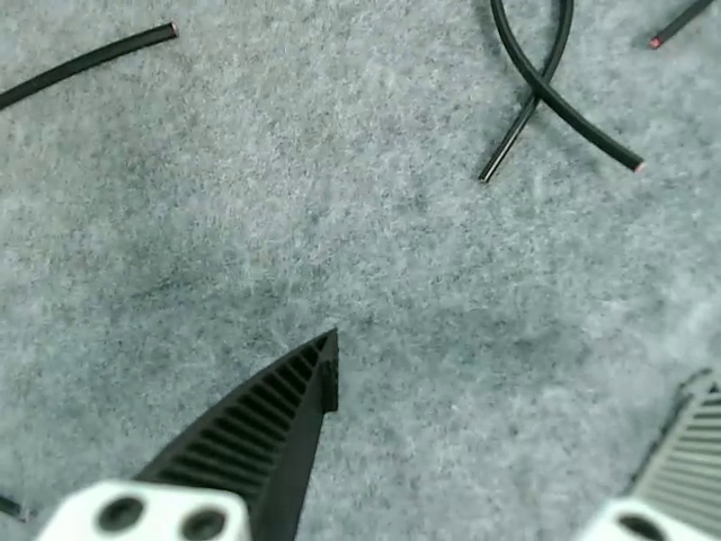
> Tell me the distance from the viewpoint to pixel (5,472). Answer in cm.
Roughly 19.7 centimeters.
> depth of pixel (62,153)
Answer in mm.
199 millimeters from the camera.
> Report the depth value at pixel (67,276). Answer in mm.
About 195 millimeters from the camera.
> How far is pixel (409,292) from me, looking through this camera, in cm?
Maybe 15.8 centimeters.
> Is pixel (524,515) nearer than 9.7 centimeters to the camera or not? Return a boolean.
False
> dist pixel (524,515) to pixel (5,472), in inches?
My estimate is 7.6 inches.
